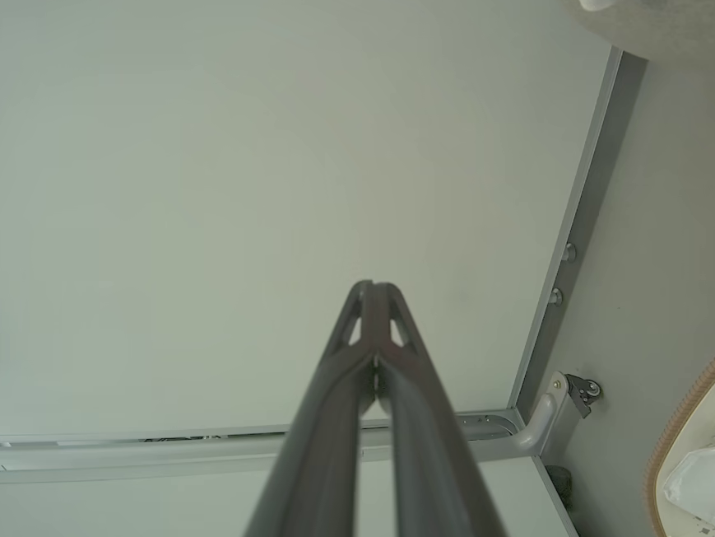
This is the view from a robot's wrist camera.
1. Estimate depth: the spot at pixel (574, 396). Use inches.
28.0 inches.
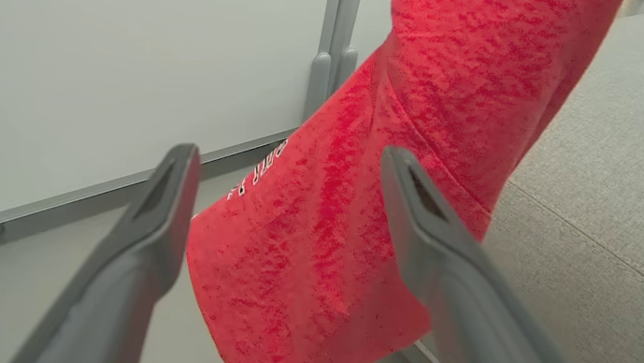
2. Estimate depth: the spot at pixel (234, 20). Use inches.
25.7 inches.
